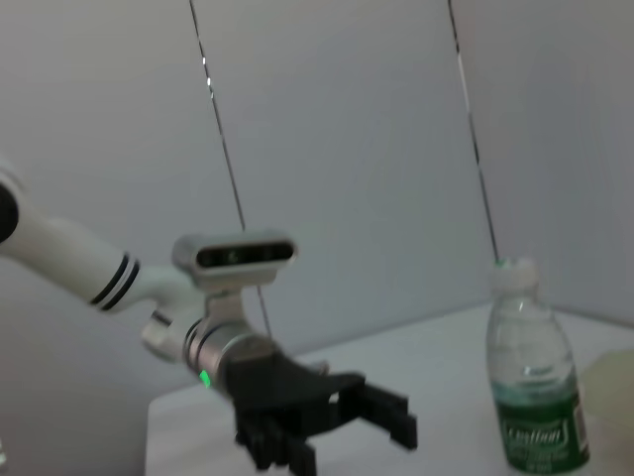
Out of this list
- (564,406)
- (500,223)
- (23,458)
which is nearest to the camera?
(564,406)

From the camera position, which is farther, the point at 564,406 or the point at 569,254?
the point at 569,254

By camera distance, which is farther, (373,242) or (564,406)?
(373,242)

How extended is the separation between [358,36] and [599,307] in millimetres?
538

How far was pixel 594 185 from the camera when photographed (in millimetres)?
778

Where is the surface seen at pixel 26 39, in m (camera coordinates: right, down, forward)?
(-0.402, -0.270, 0.818)

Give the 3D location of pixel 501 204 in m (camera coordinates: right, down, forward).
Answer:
(0.291, -0.057, 0.985)

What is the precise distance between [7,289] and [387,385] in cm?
53.1

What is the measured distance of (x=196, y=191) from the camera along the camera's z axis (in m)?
0.893

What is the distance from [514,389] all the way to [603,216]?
44.5 cm

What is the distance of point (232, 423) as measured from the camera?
2.351ft

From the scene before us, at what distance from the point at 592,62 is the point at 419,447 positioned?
497mm

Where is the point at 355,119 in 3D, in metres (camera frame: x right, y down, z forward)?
(0.050, -0.190, 0.953)

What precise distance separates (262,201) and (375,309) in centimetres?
26.0

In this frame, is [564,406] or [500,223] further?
[500,223]

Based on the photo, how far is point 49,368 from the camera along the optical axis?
84.9 centimetres

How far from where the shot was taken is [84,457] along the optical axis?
86.9 cm

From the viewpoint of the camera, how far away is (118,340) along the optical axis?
87.4 centimetres

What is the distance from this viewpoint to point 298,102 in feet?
3.039

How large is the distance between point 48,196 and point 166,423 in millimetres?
353

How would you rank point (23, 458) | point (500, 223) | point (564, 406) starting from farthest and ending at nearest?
point (500, 223), point (23, 458), point (564, 406)

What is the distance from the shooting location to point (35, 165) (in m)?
0.830

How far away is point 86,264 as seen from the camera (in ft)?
1.743
